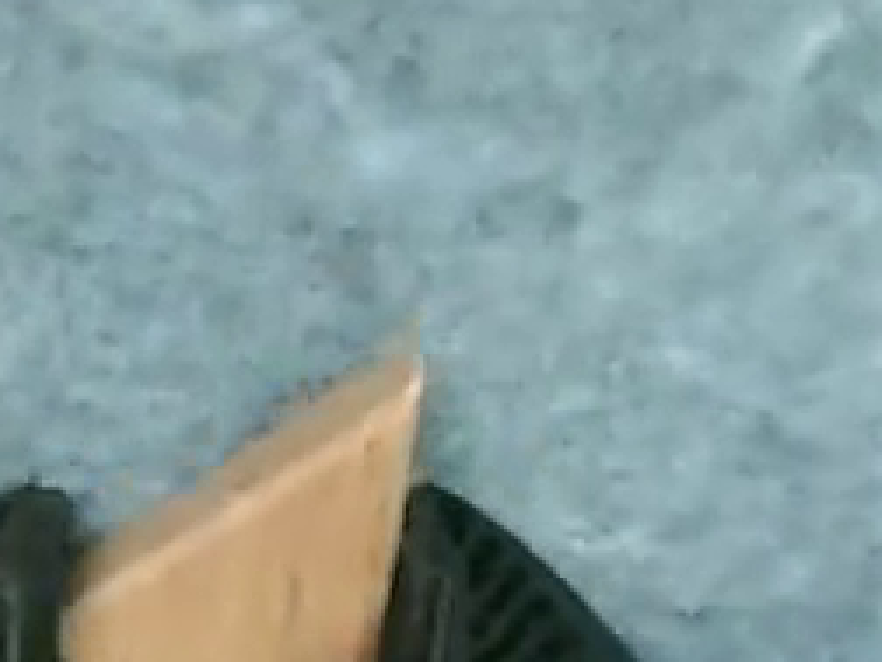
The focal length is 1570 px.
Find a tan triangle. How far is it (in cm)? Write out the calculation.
Position in the image: (222, 625)
Edge pixels: (82, 586), (379, 635)
Span in pixels = √((379 − 82)² + (635 − 586)²) = 301 px
True span ≈ 2.1 cm
Distance from the camera = focal length × true span ÷ span in pixels = 1570 × 2.1 ÷ 301 = 11.0 cm
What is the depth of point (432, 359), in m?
0.113
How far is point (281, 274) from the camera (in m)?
0.109
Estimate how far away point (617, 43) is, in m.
0.102
